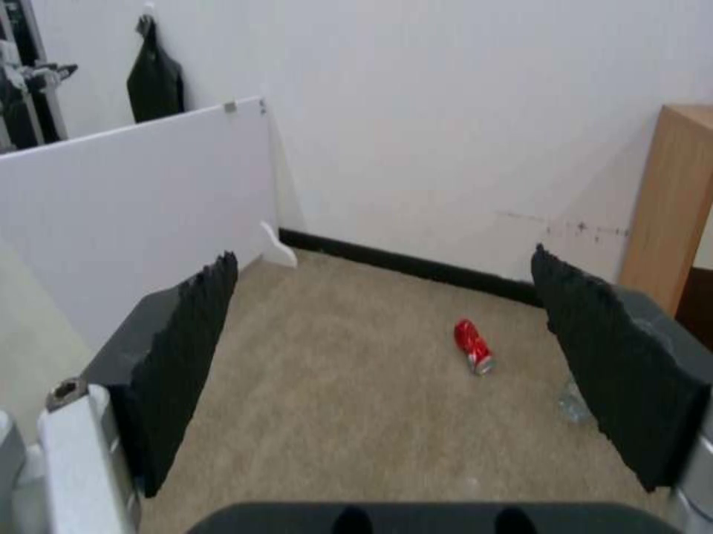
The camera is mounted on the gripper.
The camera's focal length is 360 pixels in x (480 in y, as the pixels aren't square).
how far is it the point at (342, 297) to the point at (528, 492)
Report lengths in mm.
633 mm
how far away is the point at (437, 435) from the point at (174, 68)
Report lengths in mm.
1307 mm
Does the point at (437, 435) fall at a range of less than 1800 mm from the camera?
yes
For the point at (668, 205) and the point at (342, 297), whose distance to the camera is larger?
the point at (342, 297)
